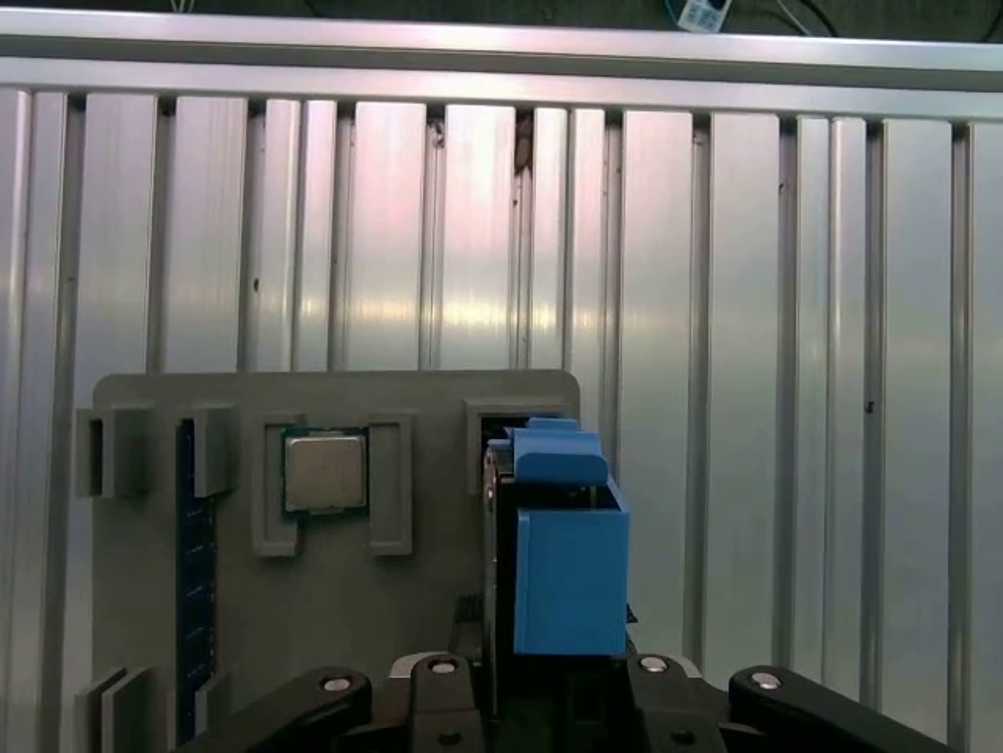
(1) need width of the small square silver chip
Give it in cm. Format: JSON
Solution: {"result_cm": 3.1}
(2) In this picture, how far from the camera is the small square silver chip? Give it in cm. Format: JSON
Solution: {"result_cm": 25.4}
